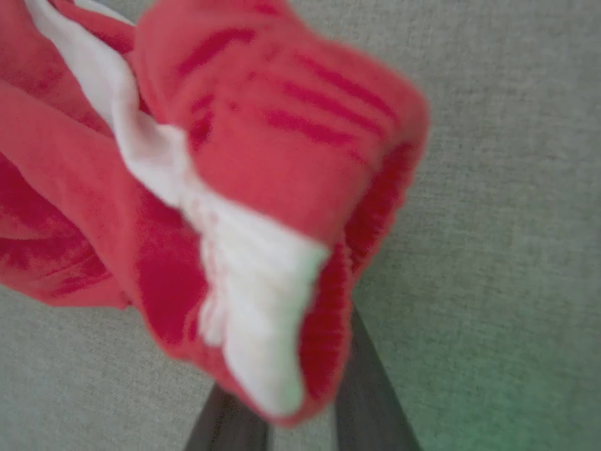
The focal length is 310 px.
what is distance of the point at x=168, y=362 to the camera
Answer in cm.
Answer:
About 10.8 centimetres
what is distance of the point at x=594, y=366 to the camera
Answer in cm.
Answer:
About 7.1 centimetres
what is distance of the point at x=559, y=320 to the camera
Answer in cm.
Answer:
About 7.4 centimetres
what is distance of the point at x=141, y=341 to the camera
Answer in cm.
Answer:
About 11.2 centimetres
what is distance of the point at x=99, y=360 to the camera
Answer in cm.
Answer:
About 11.8 centimetres
